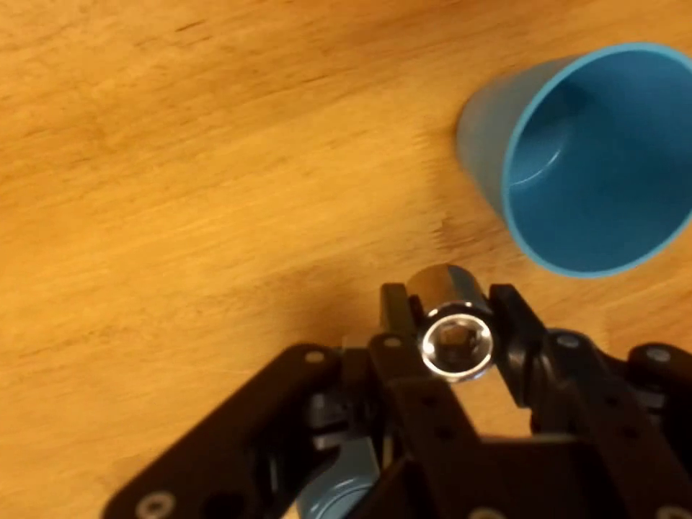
<question>is the spot at pixel column 254, row 127 behind the blue cup located at column 492, row 140 depth-wise
Return JSON.</question>
<answer>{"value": true}</answer>
<question>Based on this photo, what's the distance between the spot at pixel column 181, row 143 and the blue cup located at column 492, row 140 (cm)? Roughly is fine. Return JSON.</question>
<answer>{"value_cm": 13}</answer>
<question>Straight-line distance, the spot at pixel column 83, row 225 to the spot at pixel column 537, row 145 (cm)? Roughly is fine. Return JSON.</question>
<answer>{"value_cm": 21}</answer>
